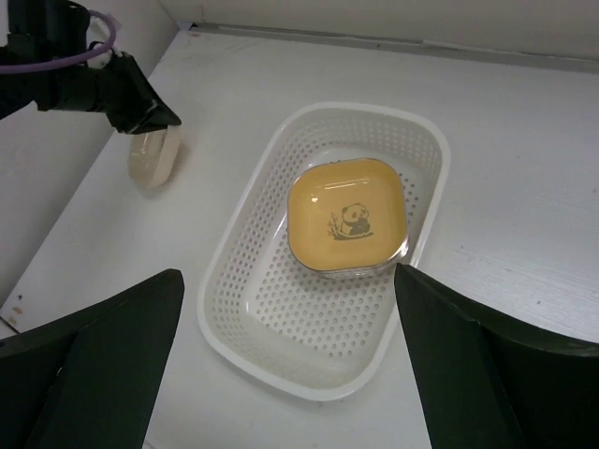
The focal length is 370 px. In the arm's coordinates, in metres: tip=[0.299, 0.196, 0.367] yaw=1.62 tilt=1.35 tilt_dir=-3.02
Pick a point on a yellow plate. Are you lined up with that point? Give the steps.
Yellow plate: at (348, 224)
Where the gripper would land, going straight down: (380, 354)
Error right in the picture: about -0.029 m
Error up in the picture: about 0.167 m
Picture right, in the arm's axes = (cos(yaw), sin(yaw)) = (cos(1.62), sin(1.62)) = (-0.049, 0.999)
Picture up, in the arm's axes = (-sin(yaw), cos(yaw)) = (-0.999, -0.049)
Move = error right * picture right + error up * picture up = -0.029 * (-0.049, 0.999) + 0.167 * (-0.999, -0.049) = (-0.165, -0.037) m
Target = tip + move = (0.299, 0.196) + (-0.165, -0.037) = (0.134, 0.159) m
Distance to move = sqrt((-0.165)^2 + (-0.037)^2) = 0.169 m
Lined up (within 0.02 m)? 0.169 >= 0.02, so no
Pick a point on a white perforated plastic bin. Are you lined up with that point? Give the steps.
White perforated plastic bin: at (306, 332)
Where the gripper would land, going straight down: (380, 354)
Error right in the picture: about -0.102 m
Error up in the picture: about 0.042 m
Picture right, in the arm's axes = (cos(yaw), sin(yaw)) = (cos(1.62), sin(1.62)) = (-0.049, 0.999)
Picture up, in the arm's axes = (-sin(yaw), cos(yaw)) = (-0.999, -0.049)
Move = error right * picture right + error up * picture up = -0.102 * (-0.049, 0.999) + 0.042 * (-0.999, -0.049) = (-0.037, -0.104) m
Target = tip + move = (0.299, 0.196) + (-0.037, -0.104) = (0.262, 0.092) m
Distance to move = sqrt((-0.037)^2 + (-0.104)^2) = 0.110 m
Lined up (within 0.02 m)? 0.110 >= 0.02, so no
